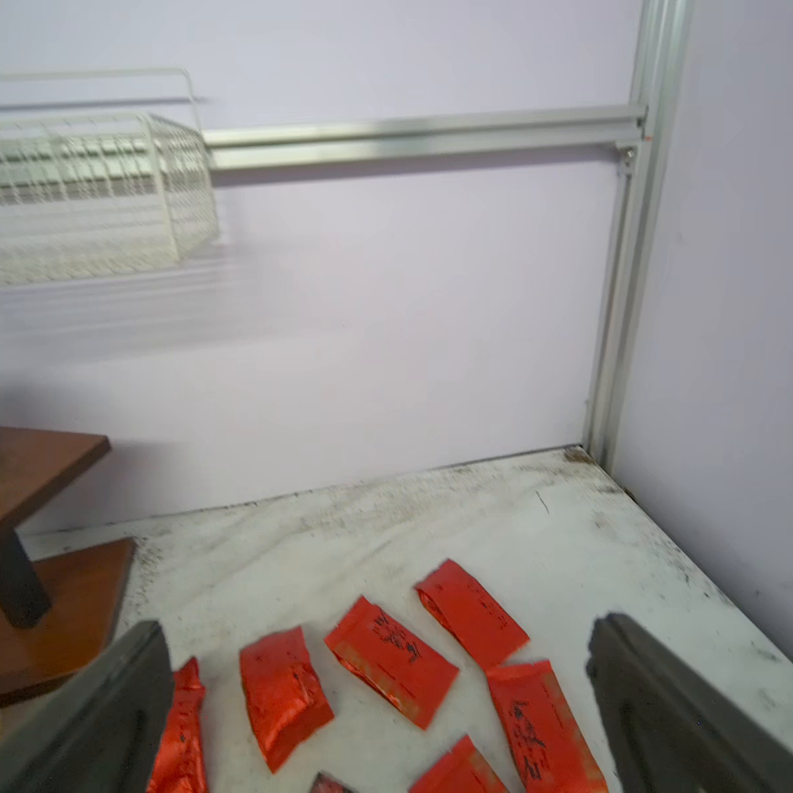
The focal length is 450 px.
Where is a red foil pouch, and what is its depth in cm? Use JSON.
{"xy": [554, 761], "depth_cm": 29.8}
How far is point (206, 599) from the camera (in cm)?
44.7
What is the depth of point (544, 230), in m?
0.502
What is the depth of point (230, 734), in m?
0.340
